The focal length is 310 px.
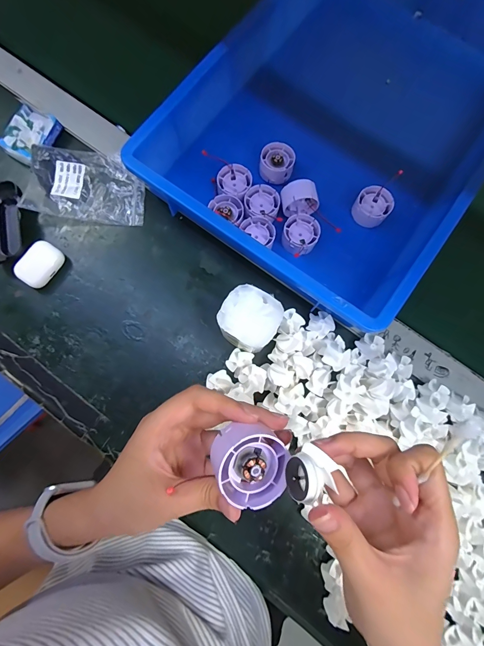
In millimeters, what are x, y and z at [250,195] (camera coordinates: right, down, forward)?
(11, -169, 416)

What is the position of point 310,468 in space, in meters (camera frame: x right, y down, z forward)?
(0.038, 0.081, 0.174)

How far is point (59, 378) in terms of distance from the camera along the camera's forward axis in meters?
0.395

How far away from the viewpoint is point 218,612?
384mm

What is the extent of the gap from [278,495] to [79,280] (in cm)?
36.9

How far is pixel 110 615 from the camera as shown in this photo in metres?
0.255

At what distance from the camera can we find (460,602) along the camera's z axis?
326 mm

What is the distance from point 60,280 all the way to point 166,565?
1.289 feet

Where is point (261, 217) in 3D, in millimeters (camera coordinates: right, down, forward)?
(25, -137, 408)

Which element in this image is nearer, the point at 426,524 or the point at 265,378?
the point at 426,524

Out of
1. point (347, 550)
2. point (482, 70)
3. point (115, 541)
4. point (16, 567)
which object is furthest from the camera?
point (482, 70)

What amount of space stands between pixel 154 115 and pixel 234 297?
247mm

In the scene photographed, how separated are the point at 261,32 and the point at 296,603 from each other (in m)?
0.730

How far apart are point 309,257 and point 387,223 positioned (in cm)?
12.7

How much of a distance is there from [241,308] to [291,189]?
0.178m

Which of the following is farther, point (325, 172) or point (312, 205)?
point (325, 172)

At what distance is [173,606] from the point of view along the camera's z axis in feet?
1.126

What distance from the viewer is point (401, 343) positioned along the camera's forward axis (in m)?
0.401

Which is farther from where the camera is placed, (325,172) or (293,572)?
(325,172)

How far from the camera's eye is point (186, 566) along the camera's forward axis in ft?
1.332

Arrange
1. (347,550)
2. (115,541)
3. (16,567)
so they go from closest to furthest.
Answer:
(347,550), (16,567), (115,541)

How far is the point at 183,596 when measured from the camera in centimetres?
38.2

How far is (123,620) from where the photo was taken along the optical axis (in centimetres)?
25.4
